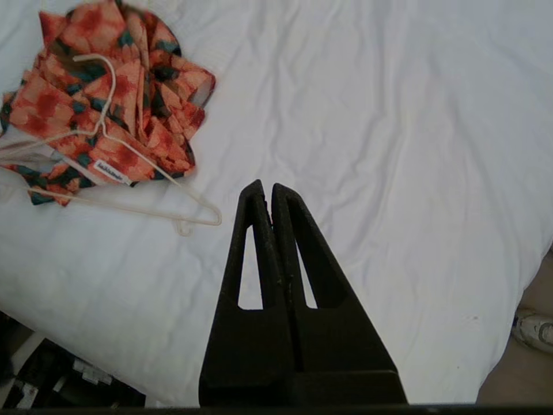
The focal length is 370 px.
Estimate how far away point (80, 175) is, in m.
0.574
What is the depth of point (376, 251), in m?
0.576
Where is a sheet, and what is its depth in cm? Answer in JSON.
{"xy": [415, 108], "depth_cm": 60.3}
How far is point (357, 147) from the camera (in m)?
0.600
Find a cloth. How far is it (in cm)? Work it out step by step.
Pixel: (164, 87)
Endpoints: (22, 79), (196, 130)
Size in pixels = sqrt((196 - 22)^2 + (130 - 79)^2) = 181 px
True size ≈ 28.3 cm
Depth = focal length * true size / size in pixels = 370 * 28.3 / 181 = 57.9 cm
